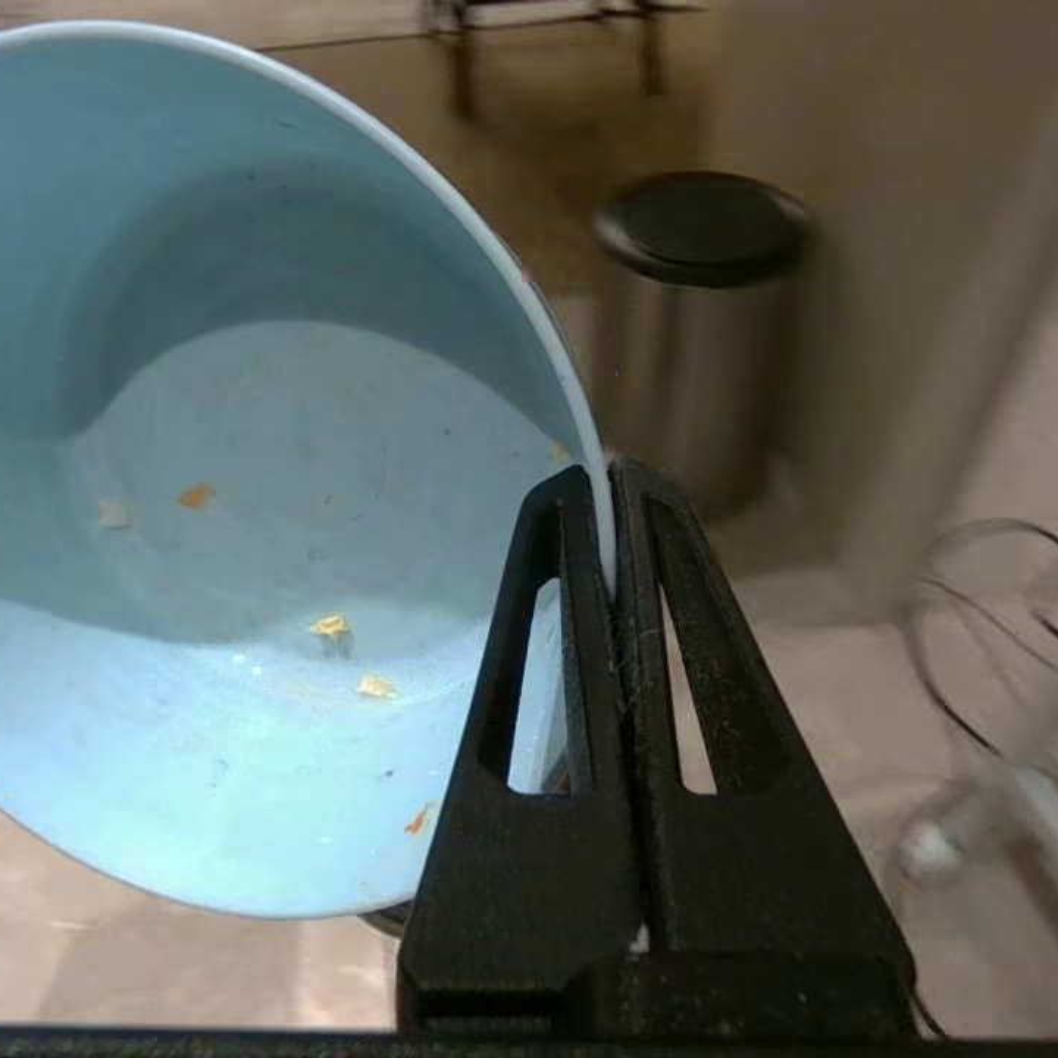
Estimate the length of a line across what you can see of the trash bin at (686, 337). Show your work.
Real size ≈ 17.8 cm
Edges: (596, 321), (780, 354)
Size in pixels = √((780 − 596)² + (354 − 321)²) = 187 px
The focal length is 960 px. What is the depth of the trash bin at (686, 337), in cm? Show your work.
Depth = focal length × real size ÷ size in pixels = 960 × 17.8 ÷ 187 = 91.4 cm
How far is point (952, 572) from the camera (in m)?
1.00
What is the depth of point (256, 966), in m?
0.74
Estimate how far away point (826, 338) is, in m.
0.94
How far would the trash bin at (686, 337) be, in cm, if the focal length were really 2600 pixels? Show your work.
Depth = focal length × real size ÷ size in pixels = 2600 × 17.8 ÷ 187 = 247.5 cm
